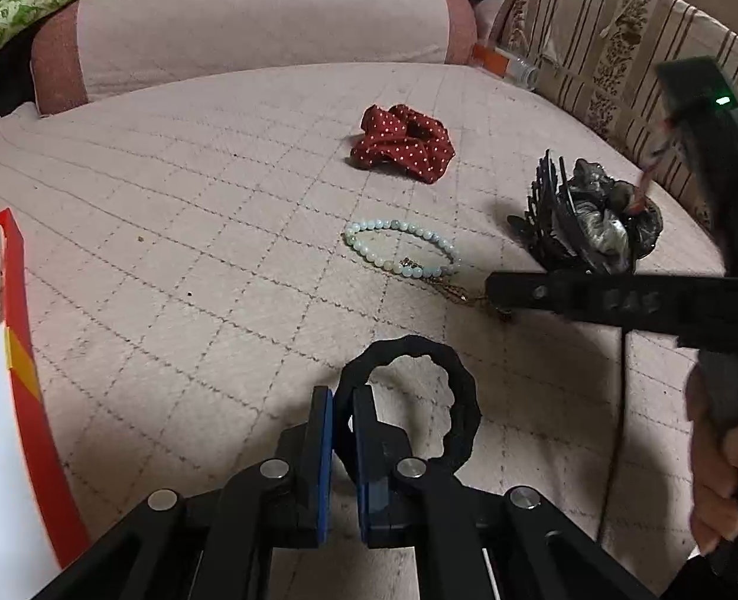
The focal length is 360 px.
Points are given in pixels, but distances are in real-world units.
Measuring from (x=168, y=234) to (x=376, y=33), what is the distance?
0.520 meters

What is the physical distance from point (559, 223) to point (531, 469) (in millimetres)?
154

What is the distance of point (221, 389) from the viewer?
0.141 metres

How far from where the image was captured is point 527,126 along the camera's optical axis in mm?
406

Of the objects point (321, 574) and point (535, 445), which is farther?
point (535, 445)

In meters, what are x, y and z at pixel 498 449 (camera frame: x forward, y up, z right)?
(0.142, -0.065, 0.058)

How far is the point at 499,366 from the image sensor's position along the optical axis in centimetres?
17.3

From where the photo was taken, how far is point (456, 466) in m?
0.113

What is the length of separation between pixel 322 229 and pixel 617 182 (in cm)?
24.1

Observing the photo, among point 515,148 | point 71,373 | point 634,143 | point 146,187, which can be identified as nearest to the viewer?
point 71,373

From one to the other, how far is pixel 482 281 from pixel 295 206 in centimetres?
12.7

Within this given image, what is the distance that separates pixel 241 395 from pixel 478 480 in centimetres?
10.5

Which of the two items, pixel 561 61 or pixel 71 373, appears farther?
pixel 561 61

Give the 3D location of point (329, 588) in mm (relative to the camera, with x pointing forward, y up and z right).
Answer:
(97, -100, -12)

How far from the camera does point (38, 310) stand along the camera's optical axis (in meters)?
0.141

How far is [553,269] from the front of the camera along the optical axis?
0.743 ft

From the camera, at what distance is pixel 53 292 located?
0.150 meters

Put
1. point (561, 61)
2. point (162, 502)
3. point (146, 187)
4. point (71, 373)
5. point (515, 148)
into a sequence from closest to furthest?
point (162, 502) → point (71, 373) → point (146, 187) → point (515, 148) → point (561, 61)

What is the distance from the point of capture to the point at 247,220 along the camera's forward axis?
0.211 m

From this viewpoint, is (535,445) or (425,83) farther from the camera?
(425,83)

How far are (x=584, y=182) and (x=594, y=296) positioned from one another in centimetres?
20.7

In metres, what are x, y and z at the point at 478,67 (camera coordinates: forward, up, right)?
(0.584, 0.454, 0.223)

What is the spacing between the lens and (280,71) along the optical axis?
41.4 cm
